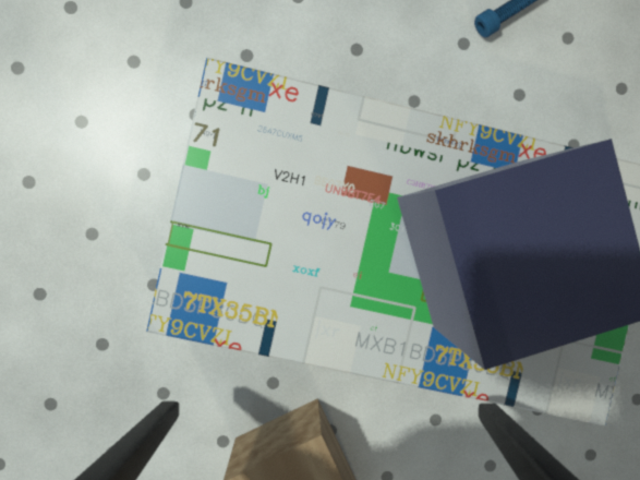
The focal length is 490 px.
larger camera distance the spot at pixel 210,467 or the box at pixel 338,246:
spot at pixel 210,467
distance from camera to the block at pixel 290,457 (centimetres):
16
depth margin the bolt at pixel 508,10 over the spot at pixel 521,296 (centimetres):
6
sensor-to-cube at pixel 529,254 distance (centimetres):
12
